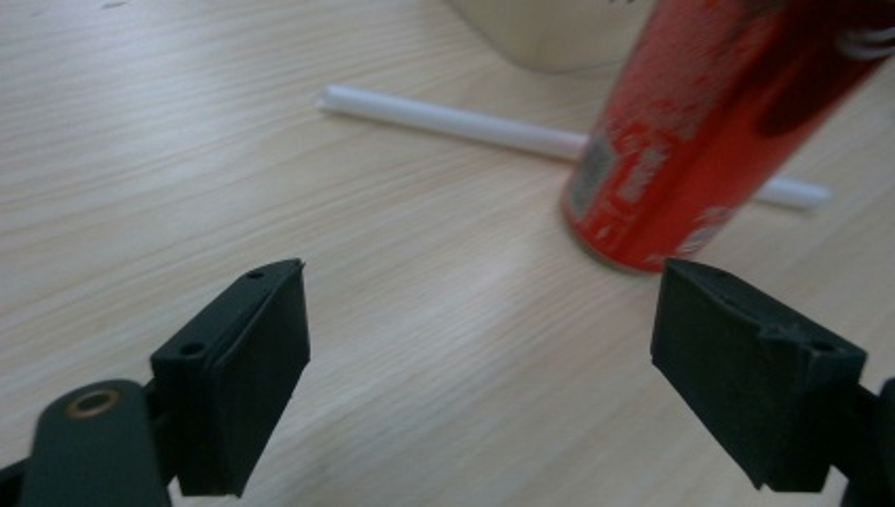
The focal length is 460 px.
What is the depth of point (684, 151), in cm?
13.1
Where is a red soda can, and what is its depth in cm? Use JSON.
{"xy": [687, 136], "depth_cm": 12.9}
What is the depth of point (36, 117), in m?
0.178
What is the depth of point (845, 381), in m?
0.060
